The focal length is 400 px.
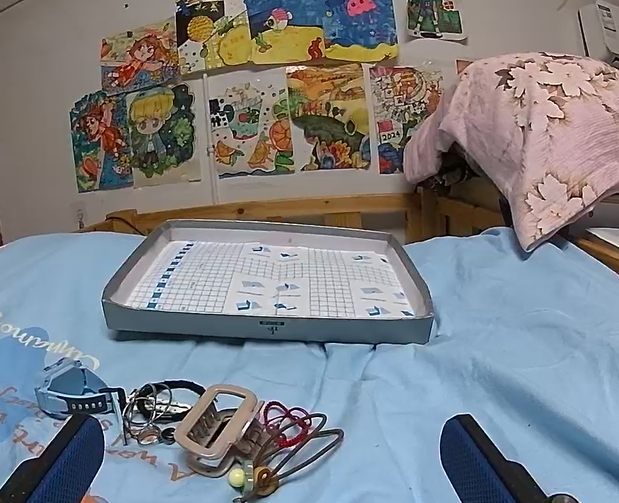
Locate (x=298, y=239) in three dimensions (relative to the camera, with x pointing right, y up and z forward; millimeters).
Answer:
(-16, 19, 602)

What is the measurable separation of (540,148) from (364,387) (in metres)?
0.479

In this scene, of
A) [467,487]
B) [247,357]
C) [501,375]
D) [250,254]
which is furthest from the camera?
[250,254]

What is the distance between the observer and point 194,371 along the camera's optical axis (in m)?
0.350

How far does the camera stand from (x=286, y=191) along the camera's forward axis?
1.353m

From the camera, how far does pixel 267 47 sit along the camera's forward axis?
1239mm

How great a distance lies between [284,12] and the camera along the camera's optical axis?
3.971 feet

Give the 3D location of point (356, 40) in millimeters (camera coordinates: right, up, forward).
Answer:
(174, 728, 1233)

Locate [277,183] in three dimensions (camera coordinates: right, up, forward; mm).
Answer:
(-105, 233, 1347)

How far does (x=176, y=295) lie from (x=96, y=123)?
117.0 cm

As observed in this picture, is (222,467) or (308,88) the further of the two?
(308,88)

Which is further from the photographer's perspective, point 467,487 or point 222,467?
point 222,467

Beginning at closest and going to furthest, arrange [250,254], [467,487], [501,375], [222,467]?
[467,487], [222,467], [501,375], [250,254]

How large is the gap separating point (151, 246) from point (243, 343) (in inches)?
9.35

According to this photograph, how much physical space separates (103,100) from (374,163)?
1004 millimetres

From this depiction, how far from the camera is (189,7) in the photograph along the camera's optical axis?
3.937 ft

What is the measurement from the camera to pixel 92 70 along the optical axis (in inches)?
48.91

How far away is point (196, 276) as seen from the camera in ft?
1.620

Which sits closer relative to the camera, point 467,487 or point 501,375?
point 467,487

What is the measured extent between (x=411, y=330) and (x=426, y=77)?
1.157 metres

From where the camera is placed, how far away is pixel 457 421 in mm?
95

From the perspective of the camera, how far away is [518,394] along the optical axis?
22.7cm

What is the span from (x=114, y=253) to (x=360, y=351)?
37.1 cm
